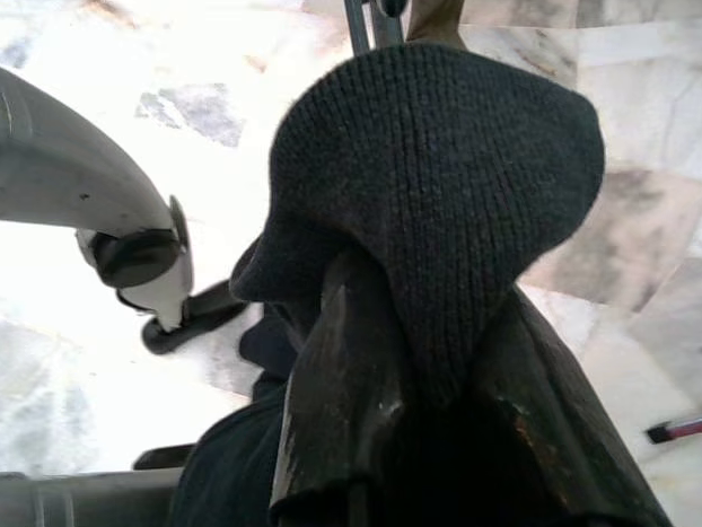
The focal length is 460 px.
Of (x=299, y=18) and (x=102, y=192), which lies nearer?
(x=102, y=192)

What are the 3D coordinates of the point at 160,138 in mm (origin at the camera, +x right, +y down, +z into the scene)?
(-366, -241, 873)

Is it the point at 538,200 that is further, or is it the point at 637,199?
the point at 637,199

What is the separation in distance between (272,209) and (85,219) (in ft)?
1.037

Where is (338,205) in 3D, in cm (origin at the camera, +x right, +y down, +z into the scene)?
(-0.2, -0.9, 7.1)

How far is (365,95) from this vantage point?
63mm

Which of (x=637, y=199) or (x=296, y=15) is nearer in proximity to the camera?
(x=637, y=199)

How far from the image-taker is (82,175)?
0.308 metres

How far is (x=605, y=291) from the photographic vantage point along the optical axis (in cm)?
76.2

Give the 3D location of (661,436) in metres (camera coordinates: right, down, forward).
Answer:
(0.455, 0.252, 0.667)

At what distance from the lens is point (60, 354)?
723mm

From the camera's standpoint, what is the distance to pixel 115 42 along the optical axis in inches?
38.21

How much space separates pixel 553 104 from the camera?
0.065 m

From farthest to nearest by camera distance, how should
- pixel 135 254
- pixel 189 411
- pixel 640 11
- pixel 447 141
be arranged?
pixel 640 11
pixel 189 411
pixel 135 254
pixel 447 141

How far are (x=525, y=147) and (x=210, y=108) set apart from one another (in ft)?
3.067

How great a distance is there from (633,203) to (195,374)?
0.811 m

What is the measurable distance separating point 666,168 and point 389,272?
3.259 ft

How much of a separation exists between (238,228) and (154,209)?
40.2cm

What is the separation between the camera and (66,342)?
0.729m

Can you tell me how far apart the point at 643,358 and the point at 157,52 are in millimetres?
1085

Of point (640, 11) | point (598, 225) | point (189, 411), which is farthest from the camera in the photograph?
point (640, 11)

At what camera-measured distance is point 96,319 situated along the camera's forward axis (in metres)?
0.742

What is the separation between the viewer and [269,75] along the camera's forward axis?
92.7cm
